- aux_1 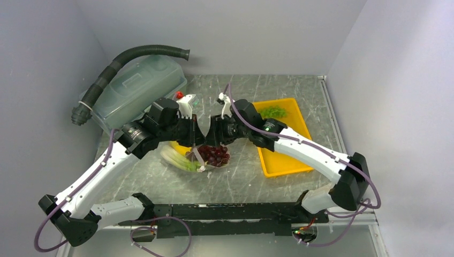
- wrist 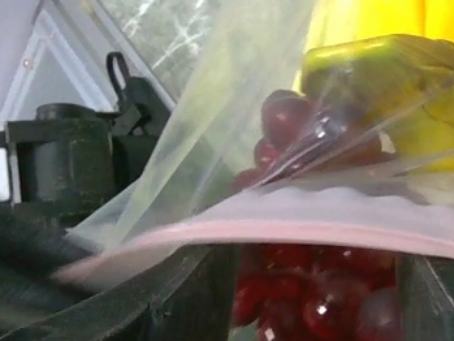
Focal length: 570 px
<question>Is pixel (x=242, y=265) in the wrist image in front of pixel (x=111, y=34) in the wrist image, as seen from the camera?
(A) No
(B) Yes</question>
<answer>B</answer>
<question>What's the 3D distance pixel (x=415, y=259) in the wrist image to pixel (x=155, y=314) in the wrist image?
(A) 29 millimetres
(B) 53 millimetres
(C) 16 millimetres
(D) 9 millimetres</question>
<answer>B</answer>
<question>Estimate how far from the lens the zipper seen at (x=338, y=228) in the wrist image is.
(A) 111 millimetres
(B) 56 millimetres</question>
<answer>A</answer>
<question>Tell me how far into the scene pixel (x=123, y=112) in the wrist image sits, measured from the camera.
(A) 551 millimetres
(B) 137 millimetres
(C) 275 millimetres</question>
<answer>A</answer>
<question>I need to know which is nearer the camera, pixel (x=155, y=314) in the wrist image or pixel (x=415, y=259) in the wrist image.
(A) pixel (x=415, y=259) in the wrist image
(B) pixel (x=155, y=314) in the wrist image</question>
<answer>B</answer>
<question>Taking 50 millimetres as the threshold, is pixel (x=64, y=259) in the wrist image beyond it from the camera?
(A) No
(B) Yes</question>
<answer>B</answer>
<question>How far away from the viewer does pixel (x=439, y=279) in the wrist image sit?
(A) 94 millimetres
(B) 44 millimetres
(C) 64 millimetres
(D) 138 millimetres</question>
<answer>A</answer>
